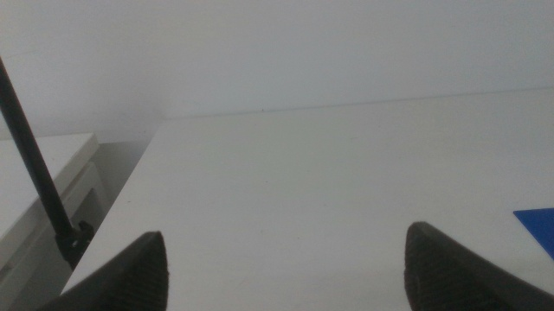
For this photo, is the mat @ column 541, row 227 or the thin black rod @ column 40, row 185 closer to the camera?
mat

Find the real distance, not the image one, between the point at column 264, row 92 and the thin black rod @ column 40, row 185. Answer in m.
0.334

Distance of the point at column 322, row 103 from the lens? Answer in m.
0.629

The point at column 46, row 107 is less than 1 meter from camera, true? Answer yes or no.
yes

Is the point at column 474, row 95 farther from the camera than the point at column 74, row 207, or is it the other way around?
point at column 474, row 95

When you look at this photo, can you tell me which of the two, the point at column 264, row 92 or the point at column 486, row 167, is positioned farther away from the camera that took it?
point at column 264, row 92

Can you estimate how far the point at column 74, row 207 is from the mat @ column 541, row 227? Answer in m.
0.550

Tell me the distance from the viewpoint to the point at column 313, row 49. Answer in m.
0.590

